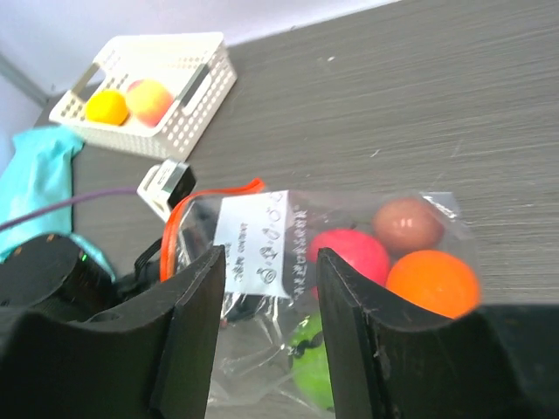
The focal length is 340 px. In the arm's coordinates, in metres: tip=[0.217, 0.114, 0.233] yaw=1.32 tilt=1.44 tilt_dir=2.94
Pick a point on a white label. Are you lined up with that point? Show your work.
White label: at (251, 222)
Going straight down, the gripper lands at: (355, 347)
Offset right in the picture: about -0.046 m
Offset up in the picture: about 0.069 m
Picture right, in the arm's axes = (cos(yaw), sin(yaw)) = (cos(1.32), sin(1.32)) = (0.248, 0.969)
Picture up, in the arm's axes = (-sin(yaw), cos(yaw)) = (-0.969, 0.248)
Move = offset right * picture right + offset up * picture up = -0.046 * (0.248, 0.969) + 0.069 * (-0.969, 0.248) = (-0.078, -0.027) m
Goal = tip + move = (0.217, 0.114) + (-0.078, -0.027) = (0.139, 0.087) m
Length of the move = sqrt((-0.078)^2 + (-0.027)^2) = 0.083 m
Lined up (within 0.02 m)? 0.083 >= 0.02, so no
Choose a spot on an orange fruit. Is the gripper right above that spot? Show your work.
Orange fruit: at (433, 279)
Going straight down, the gripper lands at: (355, 347)
Offset right in the picture: about 0.078 m
Offset up in the picture: about 0.035 m
Picture right, in the arm's axes = (cos(yaw), sin(yaw)) = (cos(1.32), sin(1.32)) = (0.248, 0.969)
Picture up, in the arm's axes = (-sin(yaw), cos(yaw)) = (-0.969, 0.248)
Move = offset right * picture right + offset up * picture up = 0.078 * (0.248, 0.969) + 0.035 * (-0.969, 0.248) = (-0.015, 0.084) m
Goal = tip + move = (0.217, 0.114) + (-0.015, 0.084) = (0.202, 0.198) m
Length of the move = sqrt((-0.015)^2 + 0.084^2) = 0.085 m
Lined up (within 0.02 m)? 0.085 >= 0.02, so no
